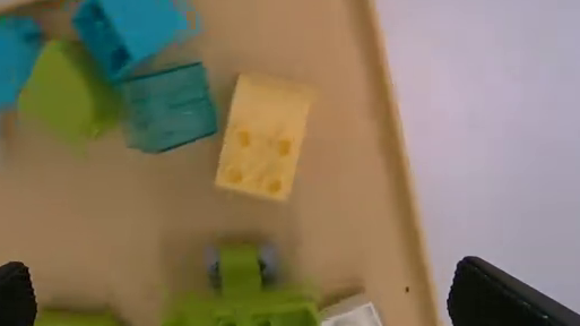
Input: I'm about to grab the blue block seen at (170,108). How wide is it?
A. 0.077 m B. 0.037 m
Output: B.
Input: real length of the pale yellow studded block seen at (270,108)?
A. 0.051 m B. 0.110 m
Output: A.
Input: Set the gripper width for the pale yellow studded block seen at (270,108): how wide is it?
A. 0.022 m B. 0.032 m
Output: B.
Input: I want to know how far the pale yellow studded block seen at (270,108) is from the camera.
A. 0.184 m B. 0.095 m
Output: A.
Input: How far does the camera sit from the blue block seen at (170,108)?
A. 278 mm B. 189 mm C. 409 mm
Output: B.
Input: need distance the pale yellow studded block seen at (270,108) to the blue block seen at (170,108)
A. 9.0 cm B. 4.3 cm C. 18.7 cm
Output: B.
